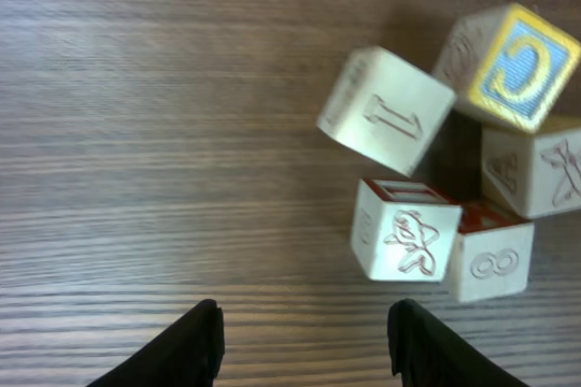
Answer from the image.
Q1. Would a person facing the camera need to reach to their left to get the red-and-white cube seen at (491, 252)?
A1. yes

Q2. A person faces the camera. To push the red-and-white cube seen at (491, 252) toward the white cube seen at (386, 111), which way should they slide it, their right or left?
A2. right

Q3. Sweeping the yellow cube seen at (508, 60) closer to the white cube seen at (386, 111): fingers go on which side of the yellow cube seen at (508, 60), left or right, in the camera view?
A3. right

